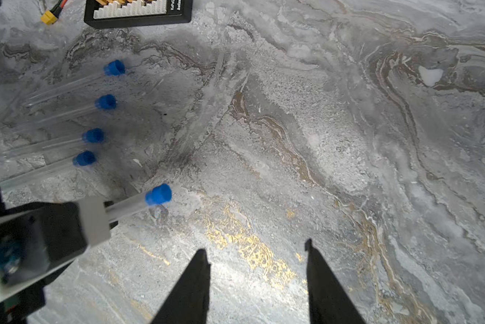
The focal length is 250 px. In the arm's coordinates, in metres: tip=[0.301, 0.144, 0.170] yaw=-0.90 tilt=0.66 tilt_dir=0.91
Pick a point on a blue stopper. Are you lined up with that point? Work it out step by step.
Blue stopper: at (105, 103)
Spot straight below the gripper: (291, 207)
Offset right in the picture ≈ -0.225 m
Offset up in the picture ≈ 0.109 m
Picture right, in the arm's axes = (cos(yaw), sin(yaw)) = (cos(-0.90), sin(-0.90)) = (0.622, -0.783)
Picture up, in the arm's axes = (-sin(yaw), cos(yaw)) = (0.783, 0.622)
Move = offset right * picture right + offset up * picture up = -0.225 * (0.622, -0.783) + 0.109 * (0.783, 0.622) = (-0.055, 0.244) m
Target = tip + move = (0.301, 0.144) + (-0.055, 0.244) = (0.246, 0.388) m
Length of the move = sqrt((-0.055)^2 + 0.244^2) = 0.250 m
Lined up (within 0.02 m)? 0.250 >= 0.02, so no
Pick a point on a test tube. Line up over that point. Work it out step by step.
Test tube: at (112, 69)
Spot straight below the gripper: (291, 207)
Offset right in the picture ≈ -0.219 m
Offset up in the picture ≈ 0.149 m
Picture right, in the arm's axes = (cos(yaw), sin(yaw)) = (cos(-0.90), sin(-0.90)) = (0.622, -0.783)
Picture up, in the arm's axes = (-sin(yaw), cos(yaw)) = (0.783, 0.622)
Move = offset right * picture right + offset up * picture up = -0.219 * (0.622, -0.783) + 0.149 * (0.783, 0.622) = (-0.020, 0.264) m
Target = tip + move = (0.301, 0.144) + (-0.020, 0.264) = (0.281, 0.408) m
Length of the move = sqrt((-0.020)^2 + 0.264^2) = 0.265 m
Lined up to begin with (within 0.02 m)? 0.265 >= 0.02, so no
